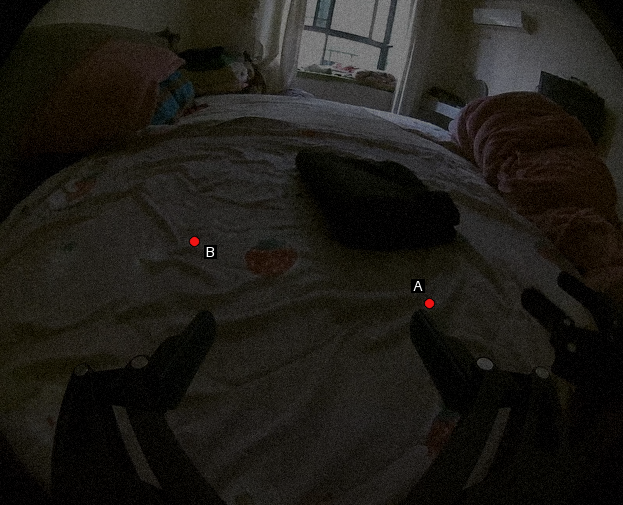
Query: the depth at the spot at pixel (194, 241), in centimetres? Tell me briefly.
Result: Roughly 25.3 cm.
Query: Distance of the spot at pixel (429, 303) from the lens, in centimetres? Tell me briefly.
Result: That's 21.5 cm.
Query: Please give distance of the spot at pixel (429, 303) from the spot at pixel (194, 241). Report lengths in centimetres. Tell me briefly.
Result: roughly 26.3 cm
